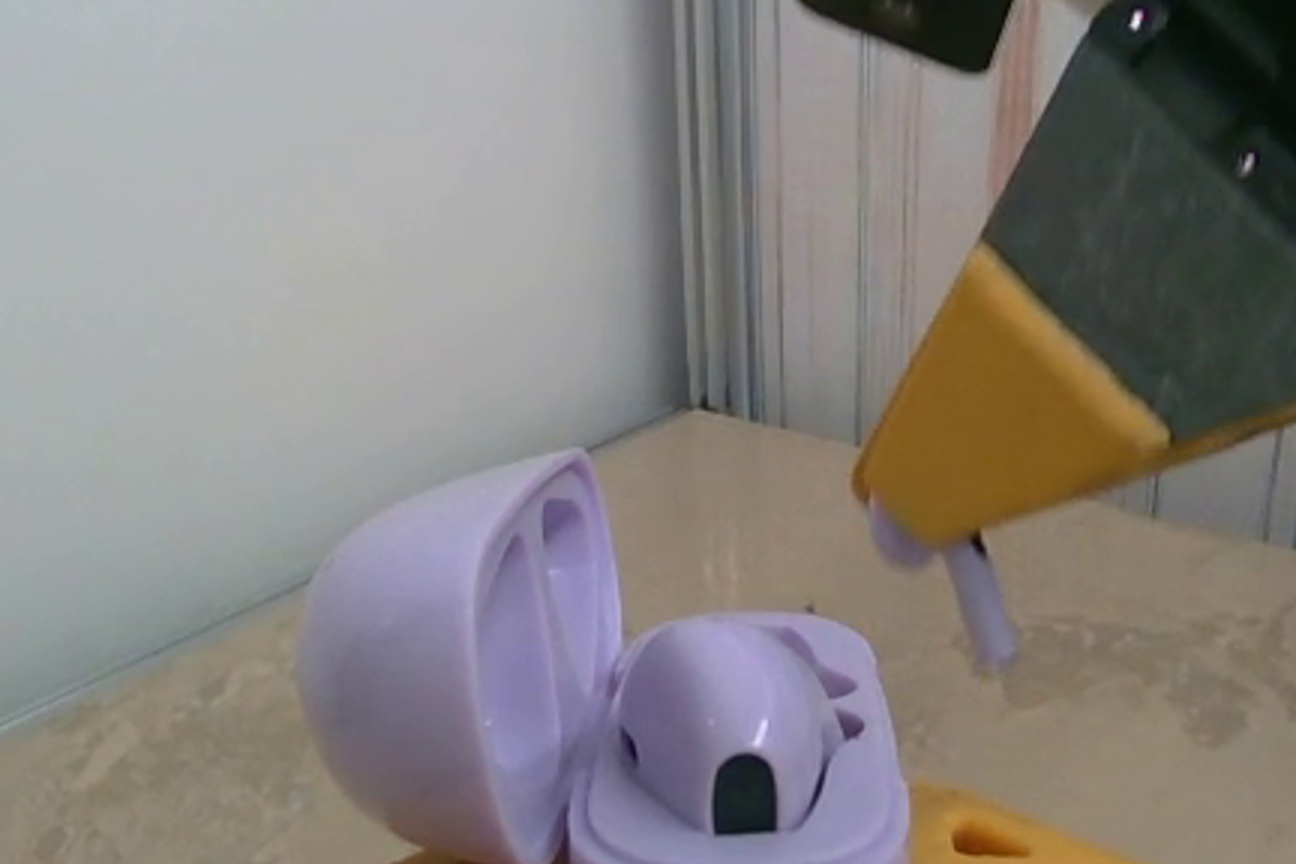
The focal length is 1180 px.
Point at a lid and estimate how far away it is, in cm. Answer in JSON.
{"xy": [463, 616], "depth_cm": 6.7}
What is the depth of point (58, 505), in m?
0.661
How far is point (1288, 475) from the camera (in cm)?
76.0
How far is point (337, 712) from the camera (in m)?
0.069
